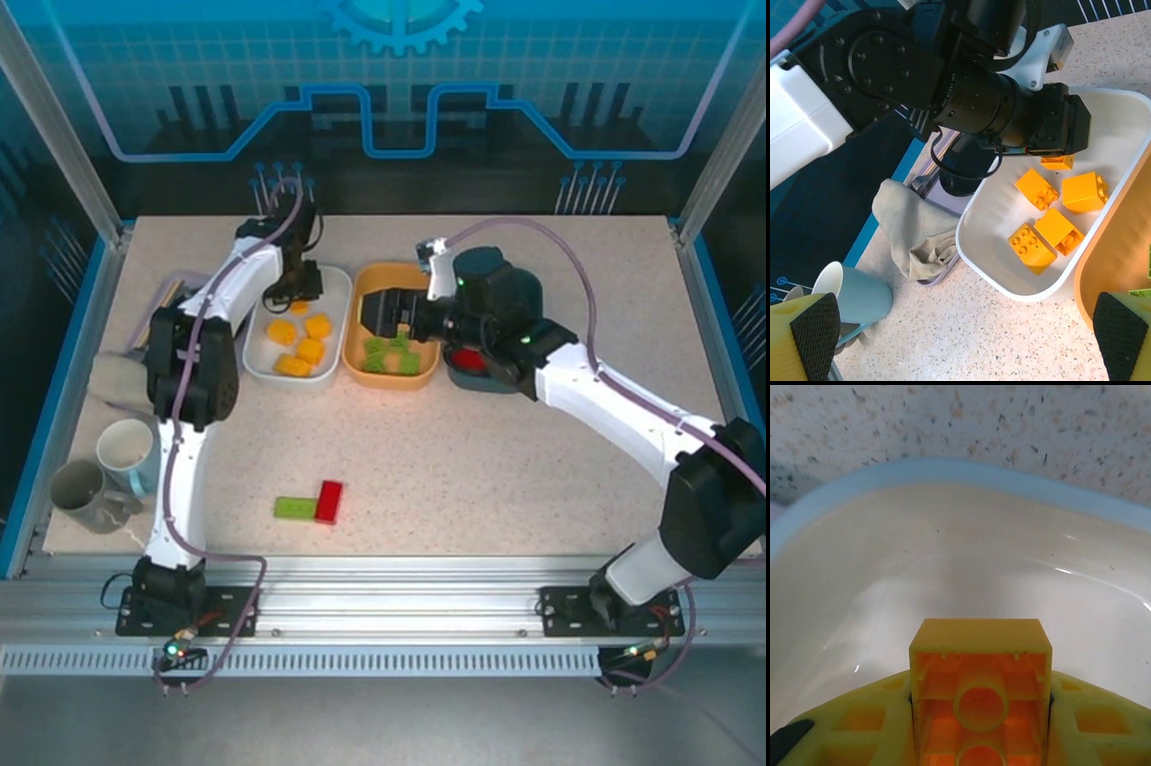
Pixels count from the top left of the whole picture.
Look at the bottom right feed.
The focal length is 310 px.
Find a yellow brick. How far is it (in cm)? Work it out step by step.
Location: (980, 679)
Edge pixels: (911, 692), (1050, 692)
Apparent span = 1050 - 911 = 139 px
Physical span ≈ 3.1 cm
Depth = focal length * physical span / apparent span = 310 * 3.1 / 139 = 6.9 cm
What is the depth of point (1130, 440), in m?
0.129
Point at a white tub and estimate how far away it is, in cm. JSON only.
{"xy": [962, 568], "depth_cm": 12.8}
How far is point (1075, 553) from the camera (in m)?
0.120
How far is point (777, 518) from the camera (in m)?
0.125
